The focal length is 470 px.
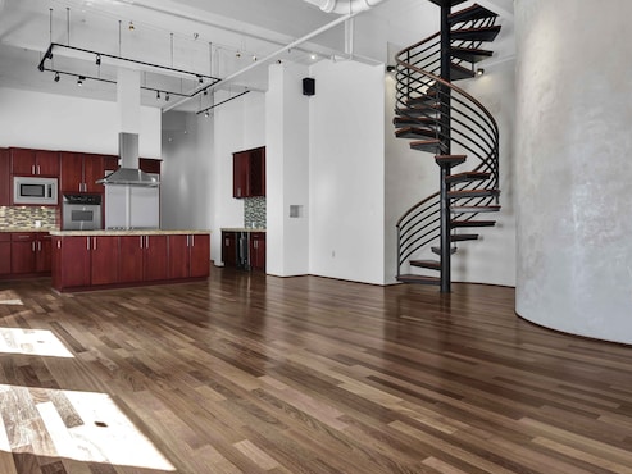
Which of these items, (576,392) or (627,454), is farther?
(576,392)

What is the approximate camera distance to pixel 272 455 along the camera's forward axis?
2.07 metres

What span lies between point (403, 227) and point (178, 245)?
3.79 m

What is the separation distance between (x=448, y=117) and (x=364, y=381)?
445cm

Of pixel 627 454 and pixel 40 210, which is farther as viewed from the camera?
pixel 40 210

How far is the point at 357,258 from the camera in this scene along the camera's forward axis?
824 cm

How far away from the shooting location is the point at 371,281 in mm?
7944

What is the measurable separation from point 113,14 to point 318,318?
15.9 ft

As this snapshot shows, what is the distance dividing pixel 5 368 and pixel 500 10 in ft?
20.5

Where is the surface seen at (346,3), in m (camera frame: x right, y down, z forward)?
(0.36, -2.73, 5.49)

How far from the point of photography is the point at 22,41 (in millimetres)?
6926

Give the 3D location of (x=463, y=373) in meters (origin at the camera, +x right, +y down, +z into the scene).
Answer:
(1.02, 0.94, 3.17)

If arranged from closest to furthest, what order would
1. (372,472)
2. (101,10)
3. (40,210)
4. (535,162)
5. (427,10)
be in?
1. (372,472)
2. (535,162)
3. (101,10)
4. (427,10)
5. (40,210)

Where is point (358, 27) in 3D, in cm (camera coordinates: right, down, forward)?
(66, -322, 723)

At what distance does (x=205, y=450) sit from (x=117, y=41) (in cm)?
726

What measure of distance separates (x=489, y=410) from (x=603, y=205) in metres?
2.48

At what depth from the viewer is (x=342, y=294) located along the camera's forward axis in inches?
271

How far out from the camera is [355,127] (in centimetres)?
822

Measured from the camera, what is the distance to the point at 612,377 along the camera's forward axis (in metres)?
3.08

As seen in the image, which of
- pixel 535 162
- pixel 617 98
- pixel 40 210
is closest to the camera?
pixel 617 98

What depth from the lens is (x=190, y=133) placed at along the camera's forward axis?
42.9 ft

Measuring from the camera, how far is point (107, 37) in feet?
24.5

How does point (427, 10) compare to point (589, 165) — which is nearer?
point (589, 165)
